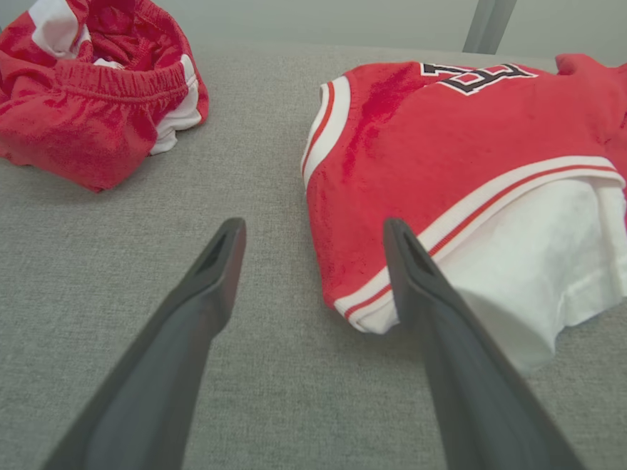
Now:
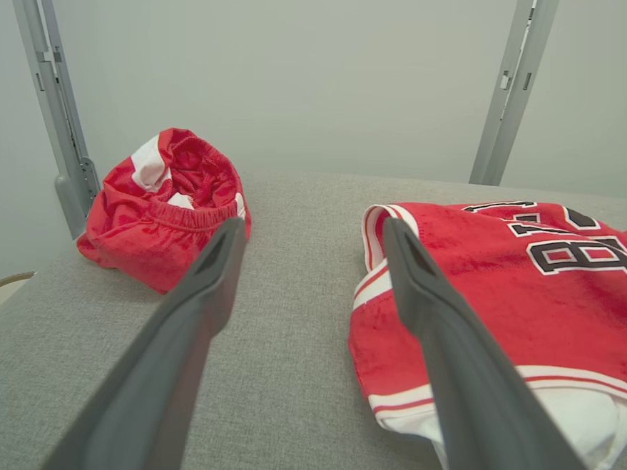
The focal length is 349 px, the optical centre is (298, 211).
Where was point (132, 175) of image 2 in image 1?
[32, 36]
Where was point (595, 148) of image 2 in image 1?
[599, 17]
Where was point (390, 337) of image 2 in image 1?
hidden
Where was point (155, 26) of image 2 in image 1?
out of view
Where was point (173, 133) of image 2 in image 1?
out of view
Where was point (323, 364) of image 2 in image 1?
[313, 263]
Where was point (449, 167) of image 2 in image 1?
[438, 42]
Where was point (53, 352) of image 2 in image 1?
out of view
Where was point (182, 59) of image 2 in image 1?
out of view
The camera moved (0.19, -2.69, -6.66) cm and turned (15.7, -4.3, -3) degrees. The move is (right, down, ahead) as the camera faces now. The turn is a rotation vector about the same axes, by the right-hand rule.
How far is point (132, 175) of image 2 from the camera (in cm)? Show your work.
In image 1: (32, 36)
Lens distortion: too large to triangulate
Estimated depth ≈ 33.8 cm
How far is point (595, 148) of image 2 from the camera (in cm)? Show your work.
In image 1: (599, 17)
Lens distortion: too large to triangulate
Estimated depth ≈ 75.6 cm
